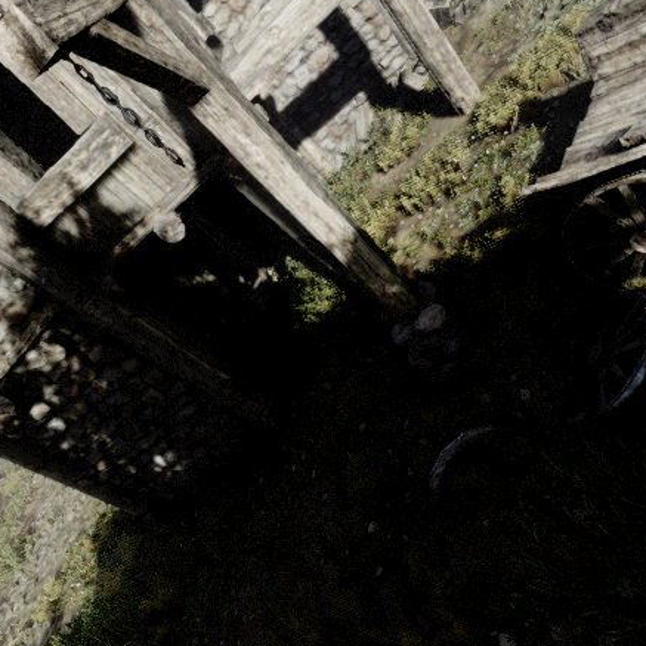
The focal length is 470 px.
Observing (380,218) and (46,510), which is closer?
(380,218)

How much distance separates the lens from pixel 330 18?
26.3 ft

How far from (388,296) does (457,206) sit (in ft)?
8.31

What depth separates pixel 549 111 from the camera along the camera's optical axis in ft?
18.8

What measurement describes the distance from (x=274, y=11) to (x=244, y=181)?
490 centimetres

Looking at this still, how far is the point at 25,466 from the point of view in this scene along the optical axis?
6.36m

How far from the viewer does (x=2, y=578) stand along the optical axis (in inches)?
439

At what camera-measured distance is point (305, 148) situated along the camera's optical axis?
920 cm

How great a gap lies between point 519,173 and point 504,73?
250 cm

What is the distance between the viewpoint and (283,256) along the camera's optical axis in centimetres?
980

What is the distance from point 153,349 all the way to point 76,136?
9.06m

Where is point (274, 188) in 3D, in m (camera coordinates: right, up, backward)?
(-0.38, 1.04, -3.60)

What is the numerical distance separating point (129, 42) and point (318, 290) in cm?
545

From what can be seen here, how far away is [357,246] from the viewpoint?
13.1 ft

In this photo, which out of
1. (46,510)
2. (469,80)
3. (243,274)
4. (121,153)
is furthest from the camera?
(46,510)

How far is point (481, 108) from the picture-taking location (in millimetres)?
6394

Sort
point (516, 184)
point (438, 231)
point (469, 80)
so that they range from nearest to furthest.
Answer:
point (516, 184), point (438, 231), point (469, 80)

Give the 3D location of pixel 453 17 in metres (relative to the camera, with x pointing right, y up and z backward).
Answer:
(2.48, 5.85, -8.91)

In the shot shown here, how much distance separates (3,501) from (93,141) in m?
14.7

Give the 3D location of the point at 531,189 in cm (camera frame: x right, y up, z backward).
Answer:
(165, 106, -375)

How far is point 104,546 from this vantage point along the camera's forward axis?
367 inches

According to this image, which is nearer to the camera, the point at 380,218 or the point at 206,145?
the point at 206,145

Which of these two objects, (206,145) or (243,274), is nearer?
(206,145)
